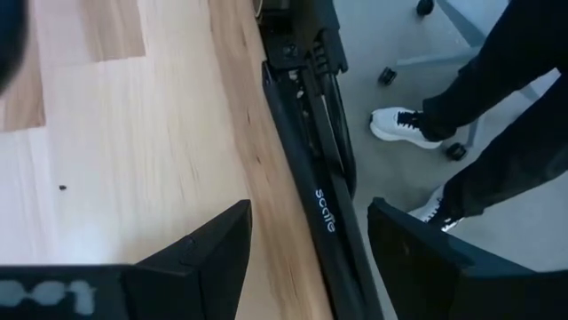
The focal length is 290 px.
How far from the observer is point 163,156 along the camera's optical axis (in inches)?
4.79

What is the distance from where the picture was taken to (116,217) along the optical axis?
0.114m

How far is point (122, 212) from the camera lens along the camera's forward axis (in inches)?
4.52

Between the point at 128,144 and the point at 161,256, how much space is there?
7.4 centimetres

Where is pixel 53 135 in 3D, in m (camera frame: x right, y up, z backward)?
(-0.096, 0.011, -0.117)

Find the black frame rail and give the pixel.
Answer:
(320, 209)

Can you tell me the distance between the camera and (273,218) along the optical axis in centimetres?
12.3

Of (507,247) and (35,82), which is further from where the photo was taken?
(507,247)

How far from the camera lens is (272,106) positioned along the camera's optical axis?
130 mm

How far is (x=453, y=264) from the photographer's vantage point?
6.1 centimetres

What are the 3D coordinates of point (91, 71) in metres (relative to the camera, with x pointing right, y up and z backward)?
(-0.085, 0.040, -0.125)

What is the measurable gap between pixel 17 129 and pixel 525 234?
4.457ft

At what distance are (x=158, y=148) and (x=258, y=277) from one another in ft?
0.225

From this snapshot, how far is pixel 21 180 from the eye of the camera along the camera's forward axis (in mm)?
112

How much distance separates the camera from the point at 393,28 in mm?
1032

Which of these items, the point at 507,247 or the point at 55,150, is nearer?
the point at 55,150

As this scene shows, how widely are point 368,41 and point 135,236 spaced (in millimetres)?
1063
